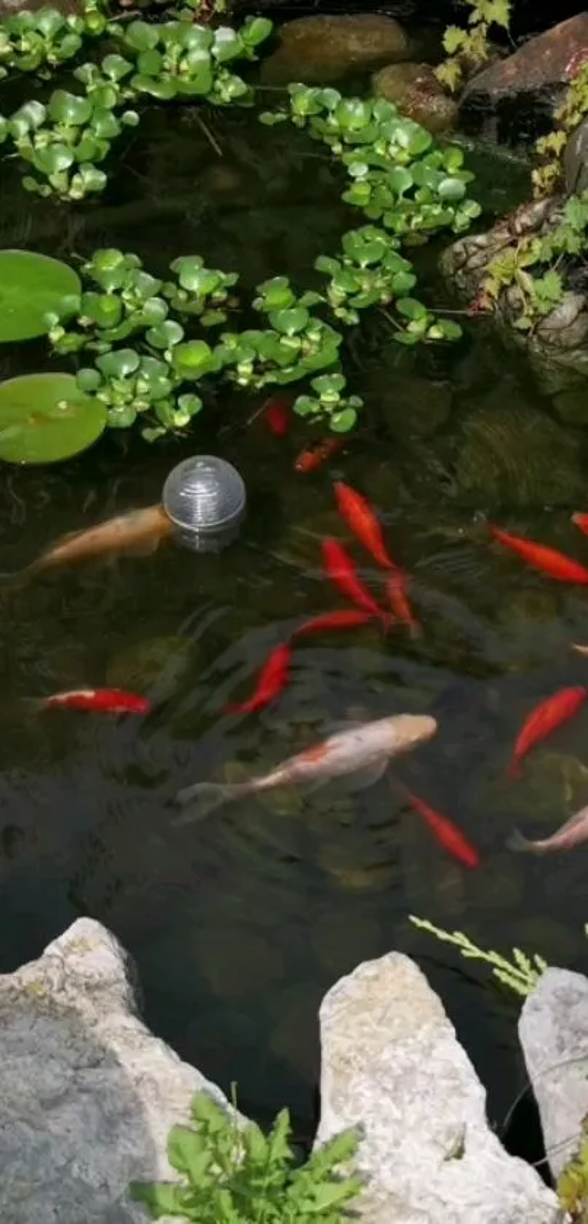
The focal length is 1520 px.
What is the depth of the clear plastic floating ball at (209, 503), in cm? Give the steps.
Edges: (203, 455), (203, 552)
Physical span ≈ 32.8 cm
Span in the image = 552 − 455 = 97 px
Depth = focal length × physical span ÷ span in the image = 1520 × 32.8 ÷ 97 = 514.0 cm
